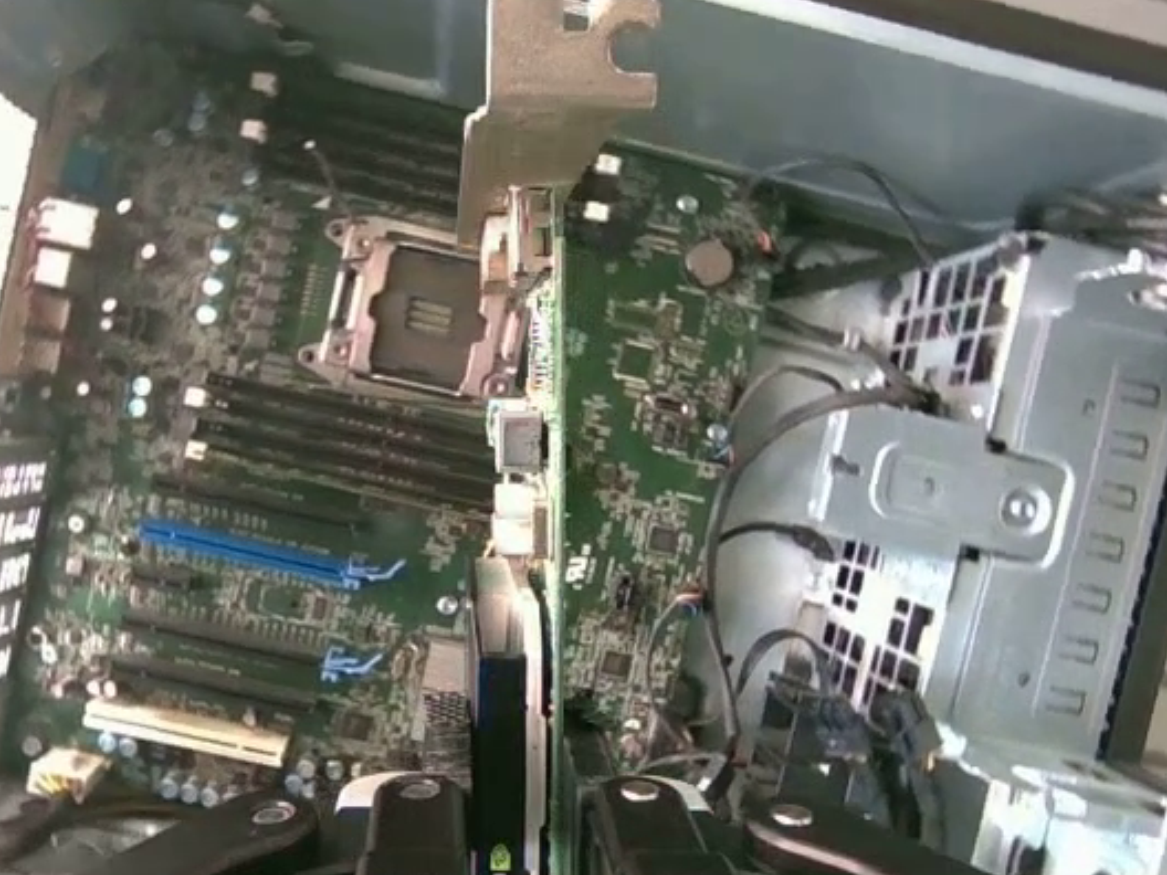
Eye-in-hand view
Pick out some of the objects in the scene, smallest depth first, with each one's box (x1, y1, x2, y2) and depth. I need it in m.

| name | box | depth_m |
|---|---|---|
| black cable | [904, 765, 946, 853] | 0.304 |
| black cable | [703, 387, 922, 603] | 0.323 |
| black cable | [701, 590, 743, 807] | 0.352 |
| black cable | [743, 155, 939, 267] | 0.364 |
| black cable | [736, 628, 833, 696] | 0.376 |
| green computer motherboard | [13, 46, 776, 804] | 0.377 |
| black cable | [765, 309, 917, 389] | 0.382 |
| black cable | [718, 521, 838, 561] | 0.397 |

